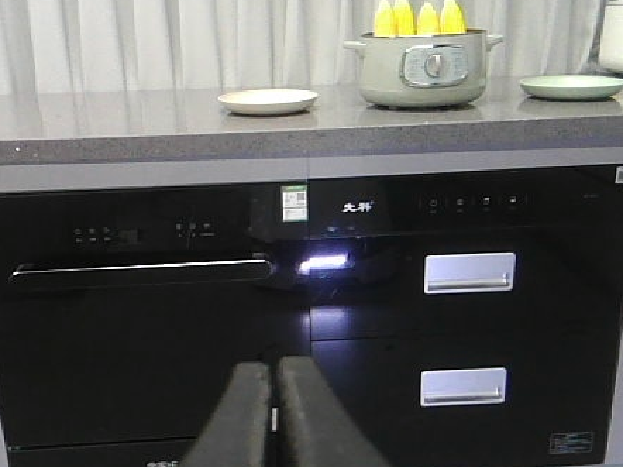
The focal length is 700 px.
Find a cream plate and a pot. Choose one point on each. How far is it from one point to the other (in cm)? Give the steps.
Cream plate: at (595, 91), depth ≈ 131.9 cm
Pot: at (410, 71), depth ≈ 125.7 cm
Offset in the image plane ≈ 35.7 cm
Depth offset = 131.9 - 125.7 = 6.2 cm
Straight-line distance = √(offset in the image plane² + depth offset²) = √(35.7² + 6.2²) = 36.2 cm
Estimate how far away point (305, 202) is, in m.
1.226
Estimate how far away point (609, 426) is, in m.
1.412
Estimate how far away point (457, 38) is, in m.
1.251
